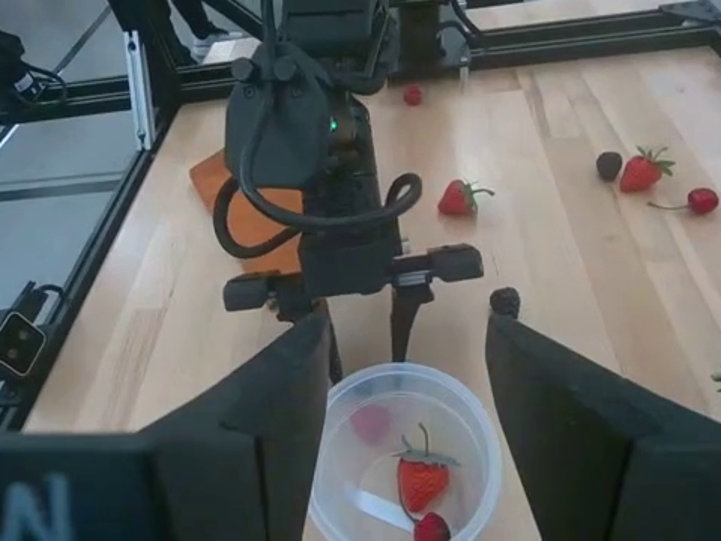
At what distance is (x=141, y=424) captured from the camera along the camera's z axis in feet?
1.243

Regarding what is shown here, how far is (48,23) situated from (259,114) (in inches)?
147.17

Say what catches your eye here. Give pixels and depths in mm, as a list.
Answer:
- strawberry (422, 481): 303 mm
- cup (397, 447): 326 mm

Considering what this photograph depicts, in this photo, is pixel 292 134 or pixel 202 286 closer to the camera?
pixel 292 134

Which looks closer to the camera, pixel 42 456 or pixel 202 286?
pixel 42 456

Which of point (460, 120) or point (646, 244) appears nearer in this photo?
point (646, 244)

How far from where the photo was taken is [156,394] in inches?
15.50

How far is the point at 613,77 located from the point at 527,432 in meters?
0.639

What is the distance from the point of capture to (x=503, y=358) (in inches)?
3.80

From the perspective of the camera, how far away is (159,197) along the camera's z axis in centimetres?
56.7

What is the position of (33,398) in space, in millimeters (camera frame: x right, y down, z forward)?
(-275, 108, 409)

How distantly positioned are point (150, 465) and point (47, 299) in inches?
21.16

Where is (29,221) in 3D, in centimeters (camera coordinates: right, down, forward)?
(-127.7, -18.9, 187.7)

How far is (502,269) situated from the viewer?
1.403 ft

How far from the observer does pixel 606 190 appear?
47.3 centimetres

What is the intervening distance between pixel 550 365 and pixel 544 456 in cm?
1.5

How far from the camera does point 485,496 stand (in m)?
0.237

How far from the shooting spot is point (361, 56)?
0.278 m
